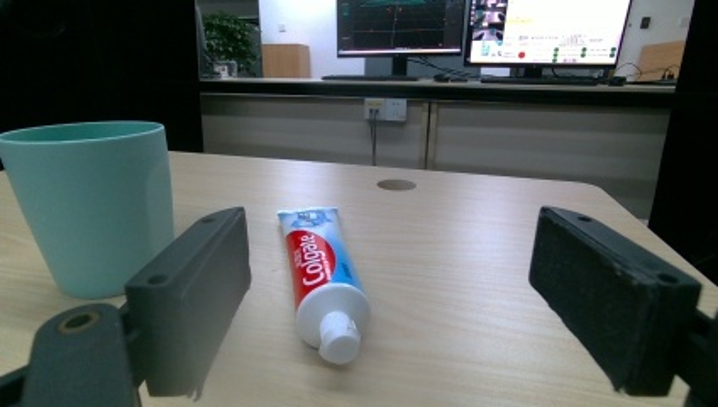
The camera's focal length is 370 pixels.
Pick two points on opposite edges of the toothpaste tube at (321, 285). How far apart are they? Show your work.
True span ≈ 3.3 cm
Edges: (296, 290), (357, 279)
Span in pixels = √((357 − 296)² + (290 − 279)²) = 62 px
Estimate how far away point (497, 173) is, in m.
1.484
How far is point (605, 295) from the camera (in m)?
0.069
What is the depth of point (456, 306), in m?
0.227
